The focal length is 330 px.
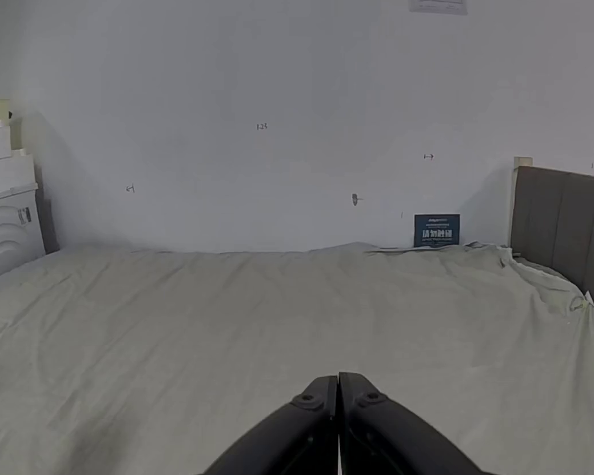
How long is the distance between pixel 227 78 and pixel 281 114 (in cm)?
26.6

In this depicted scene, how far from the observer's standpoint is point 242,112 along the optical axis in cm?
116.9

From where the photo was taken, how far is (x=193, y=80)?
1170 millimetres

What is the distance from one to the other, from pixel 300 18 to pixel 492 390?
4.136 ft

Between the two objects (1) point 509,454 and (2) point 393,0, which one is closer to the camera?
(1) point 509,454

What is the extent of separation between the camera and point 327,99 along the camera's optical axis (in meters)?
1.099

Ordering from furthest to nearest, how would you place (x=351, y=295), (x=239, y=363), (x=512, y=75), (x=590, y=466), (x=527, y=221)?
(x=512, y=75) → (x=527, y=221) → (x=351, y=295) → (x=239, y=363) → (x=590, y=466)

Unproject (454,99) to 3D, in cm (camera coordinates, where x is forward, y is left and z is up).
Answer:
(100.8, -55.3, 50.3)

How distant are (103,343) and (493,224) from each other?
4.241 feet

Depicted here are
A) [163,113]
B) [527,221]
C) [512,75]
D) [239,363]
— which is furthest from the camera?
[163,113]

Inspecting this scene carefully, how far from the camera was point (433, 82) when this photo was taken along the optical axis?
1.008m

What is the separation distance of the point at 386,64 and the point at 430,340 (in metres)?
0.949

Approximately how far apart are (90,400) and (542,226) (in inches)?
44.59

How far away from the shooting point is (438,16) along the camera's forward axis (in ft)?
3.063

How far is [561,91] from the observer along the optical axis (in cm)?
89.4

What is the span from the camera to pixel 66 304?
0.776m

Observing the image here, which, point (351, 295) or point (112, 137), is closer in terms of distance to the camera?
point (351, 295)

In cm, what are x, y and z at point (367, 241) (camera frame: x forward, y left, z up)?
(120.3, -26.4, -1.5)

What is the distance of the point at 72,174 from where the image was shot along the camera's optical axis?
139.9 centimetres

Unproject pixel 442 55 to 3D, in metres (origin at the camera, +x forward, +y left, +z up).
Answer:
(0.973, -0.506, 0.664)

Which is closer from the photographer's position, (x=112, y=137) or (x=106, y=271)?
(x=106, y=271)

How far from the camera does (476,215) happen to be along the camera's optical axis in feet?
3.593

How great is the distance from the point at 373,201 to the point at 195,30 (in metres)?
0.993
